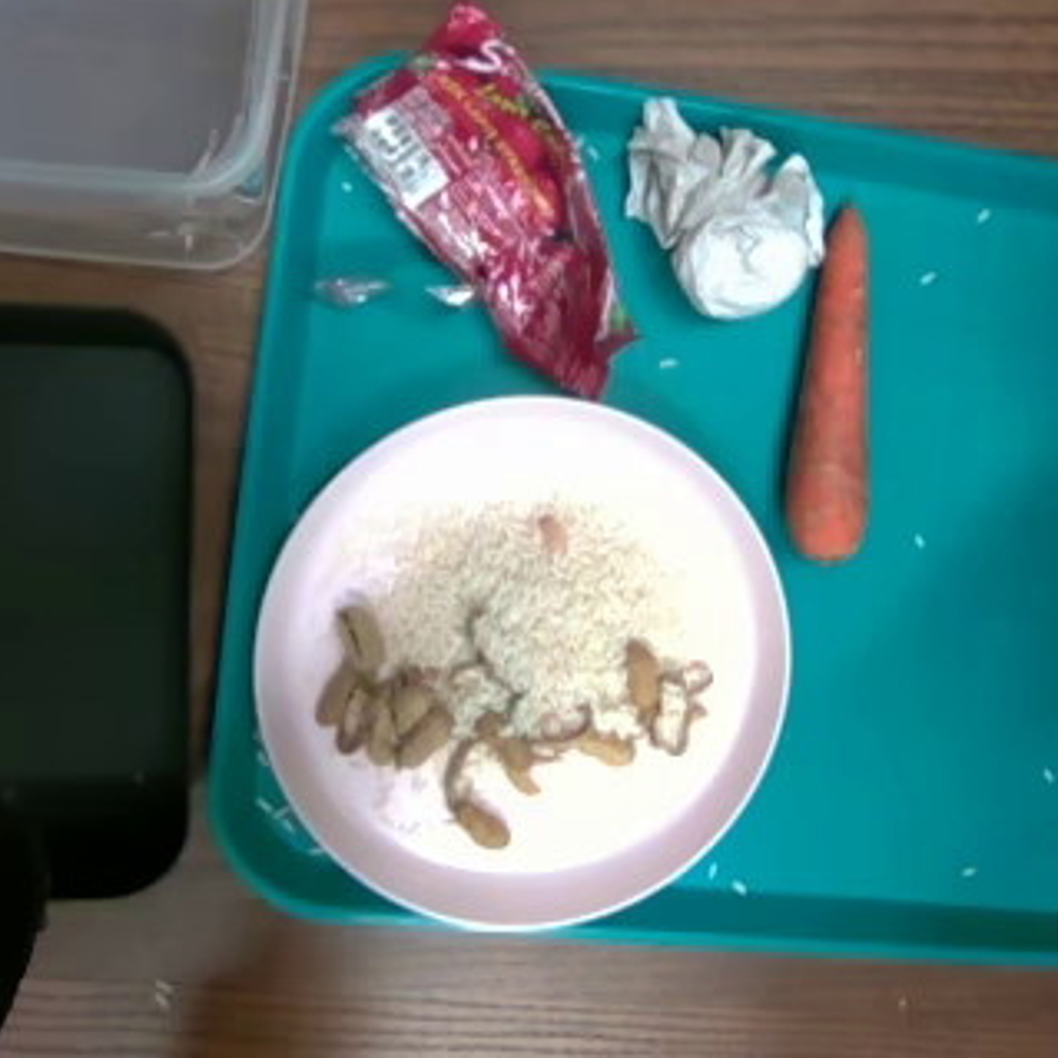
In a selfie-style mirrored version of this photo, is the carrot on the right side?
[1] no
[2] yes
1
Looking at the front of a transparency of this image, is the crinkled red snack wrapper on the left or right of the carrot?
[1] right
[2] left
2
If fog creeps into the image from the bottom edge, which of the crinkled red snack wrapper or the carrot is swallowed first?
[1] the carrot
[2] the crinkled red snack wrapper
1
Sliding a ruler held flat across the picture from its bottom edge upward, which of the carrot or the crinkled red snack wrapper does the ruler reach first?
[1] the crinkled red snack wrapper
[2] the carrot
2
